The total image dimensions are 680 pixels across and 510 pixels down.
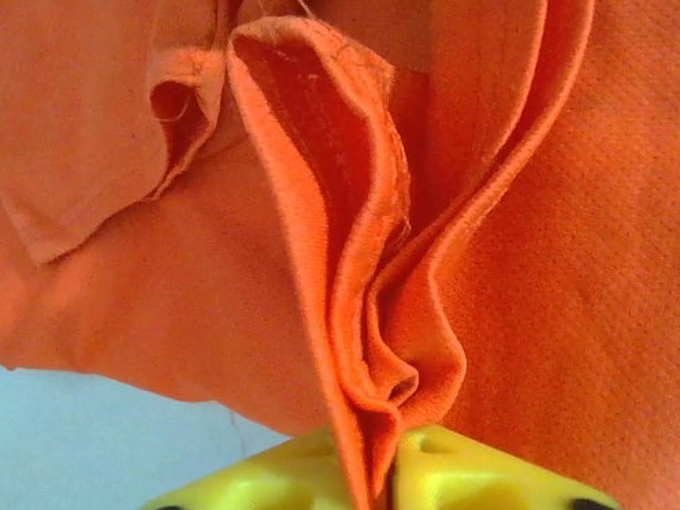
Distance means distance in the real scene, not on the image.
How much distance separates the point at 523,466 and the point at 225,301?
0.124 metres

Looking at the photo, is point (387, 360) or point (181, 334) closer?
point (387, 360)

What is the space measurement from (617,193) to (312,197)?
70 millimetres

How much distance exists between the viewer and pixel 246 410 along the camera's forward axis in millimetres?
182

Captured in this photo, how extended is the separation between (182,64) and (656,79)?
117 mm

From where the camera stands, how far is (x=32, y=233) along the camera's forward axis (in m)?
0.221

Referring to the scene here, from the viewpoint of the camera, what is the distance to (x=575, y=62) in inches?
4.15

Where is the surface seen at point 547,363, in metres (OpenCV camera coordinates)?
(0.048, 0.025, 0.121)

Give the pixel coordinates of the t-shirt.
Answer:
[382,331]

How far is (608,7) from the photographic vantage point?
10.9 centimetres

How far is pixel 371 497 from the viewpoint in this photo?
0.071 metres

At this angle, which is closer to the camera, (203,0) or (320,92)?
(320,92)

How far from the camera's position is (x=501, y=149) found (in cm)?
11.3

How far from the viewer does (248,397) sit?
0.180 metres

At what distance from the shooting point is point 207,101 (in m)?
0.156

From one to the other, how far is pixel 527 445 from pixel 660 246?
53 millimetres

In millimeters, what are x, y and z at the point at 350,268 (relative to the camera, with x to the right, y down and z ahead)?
(2, 2, 84)

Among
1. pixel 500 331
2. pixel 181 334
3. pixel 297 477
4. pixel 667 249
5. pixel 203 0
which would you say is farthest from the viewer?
pixel 181 334
